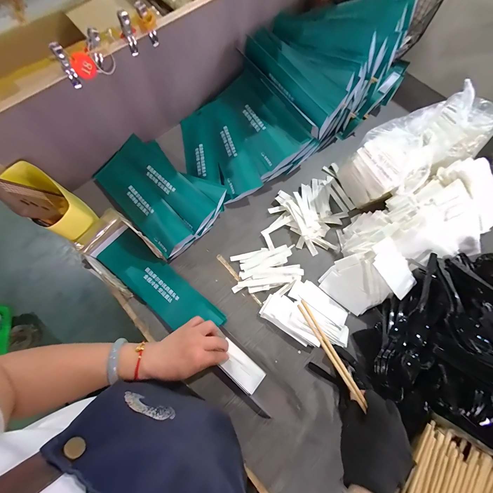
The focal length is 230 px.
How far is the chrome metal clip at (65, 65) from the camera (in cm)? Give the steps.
Edges: (52, 42), (81, 88)
True size ≈ 8.7 cm
Size in pixels = √((81 - 52)² + (88 - 42)²) = 54 px
Depth = focal length · true size / size in pixels = 230 · 8.7 / 54 = 37.1 cm
